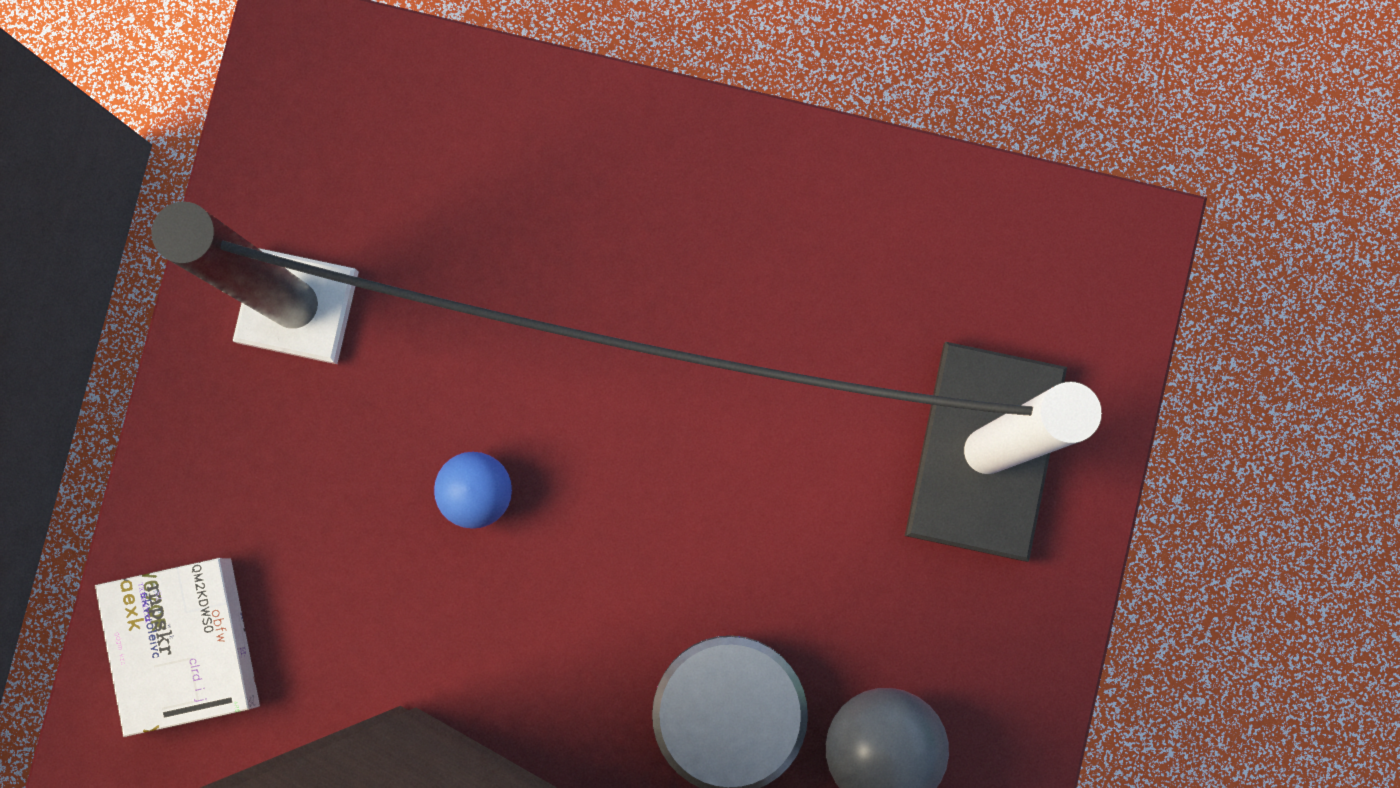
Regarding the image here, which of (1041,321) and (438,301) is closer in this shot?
(438,301)

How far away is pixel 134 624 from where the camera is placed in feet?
3.578

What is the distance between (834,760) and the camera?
1.062 metres

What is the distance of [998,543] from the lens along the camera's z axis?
1.105m

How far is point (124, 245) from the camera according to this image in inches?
77.87

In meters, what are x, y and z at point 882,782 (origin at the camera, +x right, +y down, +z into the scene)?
(0.097, 0.206, 1.046)

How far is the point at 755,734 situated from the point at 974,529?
0.550 feet

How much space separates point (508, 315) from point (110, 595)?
0.310m

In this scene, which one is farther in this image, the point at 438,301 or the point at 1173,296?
the point at 1173,296

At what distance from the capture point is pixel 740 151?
1.141 meters

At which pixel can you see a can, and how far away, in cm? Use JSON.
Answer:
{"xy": [730, 713], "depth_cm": 107.7}

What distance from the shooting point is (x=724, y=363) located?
3.124ft

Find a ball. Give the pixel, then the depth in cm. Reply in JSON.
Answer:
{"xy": [472, 490], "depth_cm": 108.2}

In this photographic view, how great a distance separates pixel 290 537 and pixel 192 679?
95 mm

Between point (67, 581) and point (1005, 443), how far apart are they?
1.263 meters

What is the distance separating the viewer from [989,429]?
3.331 ft

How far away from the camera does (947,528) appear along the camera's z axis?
1106mm

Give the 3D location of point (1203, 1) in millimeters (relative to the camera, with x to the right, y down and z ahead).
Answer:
(508, -396, 1995)

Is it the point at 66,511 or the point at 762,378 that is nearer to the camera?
the point at 762,378
